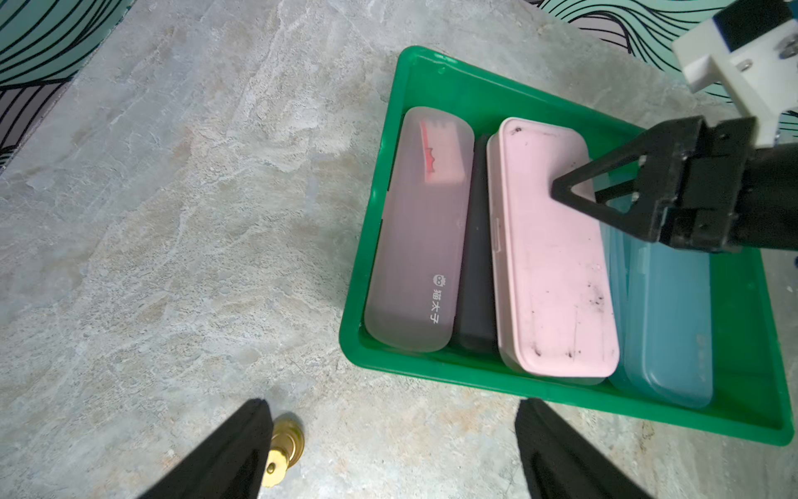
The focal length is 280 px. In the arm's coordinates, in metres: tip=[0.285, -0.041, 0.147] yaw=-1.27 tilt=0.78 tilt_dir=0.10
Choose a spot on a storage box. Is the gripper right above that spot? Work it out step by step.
Storage box: at (431, 371)
Going straight down, the gripper lands at: (362, 370)
Error right in the image ≈ 0.039 m
Error up in the image ≈ 0.004 m
Image right, in the arm's axes = (cos(yaw), sin(yaw)) = (cos(-1.27), sin(-1.27)) = (0.296, -0.955)
Image up, in the arm's axes = (-sin(yaw), cos(yaw)) = (0.955, 0.296)
Move = error right × image right + error up × image up = 0.039 × (0.296, -0.955) + 0.004 × (0.955, 0.296) = (0.015, -0.036) m
Target = tip + move = (0.285, -0.041) + (0.015, -0.036) = (0.300, -0.077) m
Distance to move = √(0.015² + (-0.036)²) = 0.039 m
Lined up (within 0.02 m)? 0.039 ≥ 0.02, so no
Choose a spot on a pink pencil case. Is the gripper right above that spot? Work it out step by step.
Pink pencil case: at (553, 277)
Going straight down, the gripper lands at: (362, 370)
Error right in the image ≈ 0.146 m
Error up in the image ≈ 0.066 m
Image right, in the arm's axes = (cos(yaw), sin(yaw)) = (cos(-1.27), sin(-1.27)) = (0.296, -0.955)
Image up, in the arm's axes = (-sin(yaw), cos(yaw)) = (0.955, 0.296)
Move = error right × image right + error up × image up = 0.146 × (0.296, -0.955) + 0.066 × (0.955, 0.296) = (0.106, -0.120) m
Target = tip + move = (0.285, -0.041) + (0.106, -0.120) = (0.391, -0.161) m
Distance to move = √(0.106² + (-0.120)²) = 0.160 m
Lined up (within 0.02 m)? 0.160 ≥ 0.02, so no
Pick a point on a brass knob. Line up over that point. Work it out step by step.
Brass knob: at (283, 449)
Going straight down, the gripper lands at: (362, 370)
Error right in the image ≈ -0.051 m
Error up in the image ≈ -0.040 m
Image right, in the arm's axes = (cos(yaw), sin(yaw)) = (cos(-1.27), sin(-1.27)) = (0.296, -0.955)
Image up, in the arm's axes = (-sin(yaw), cos(yaw)) = (0.955, 0.296)
Move = error right × image right + error up × image up = -0.051 × (0.296, -0.955) + (-0.040) × (0.955, 0.296) = (-0.053, 0.037) m
Target = tip + move = (0.285, -0.041) + (-0.053, 0.037) = (0.232, -0.004) m
Distance to move = √((-0.053)² + 0.037²) = 0.065 m
Lined up already (within 0.02 m)? 0.065 ≥ 0.02, so no
